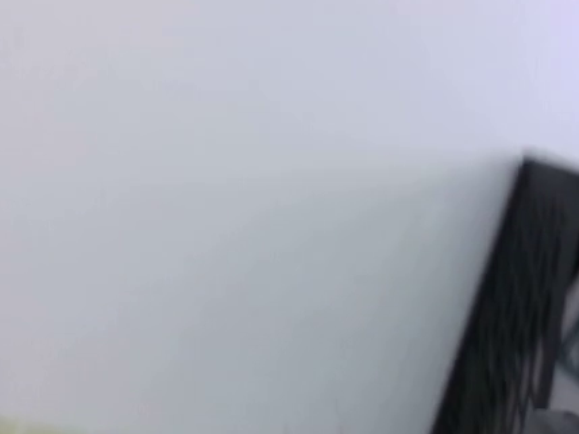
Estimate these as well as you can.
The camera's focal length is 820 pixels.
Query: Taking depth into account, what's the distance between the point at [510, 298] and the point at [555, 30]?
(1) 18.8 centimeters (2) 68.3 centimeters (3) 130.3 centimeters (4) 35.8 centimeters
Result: 1
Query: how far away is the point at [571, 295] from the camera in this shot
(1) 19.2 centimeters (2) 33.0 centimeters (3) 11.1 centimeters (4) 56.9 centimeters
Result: 4
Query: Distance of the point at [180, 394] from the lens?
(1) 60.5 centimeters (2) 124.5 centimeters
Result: 1
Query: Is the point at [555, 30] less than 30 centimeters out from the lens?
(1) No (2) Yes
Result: 1
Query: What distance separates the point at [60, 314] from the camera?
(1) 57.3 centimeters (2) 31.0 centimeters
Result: 1
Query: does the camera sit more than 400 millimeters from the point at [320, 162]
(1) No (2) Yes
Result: 2
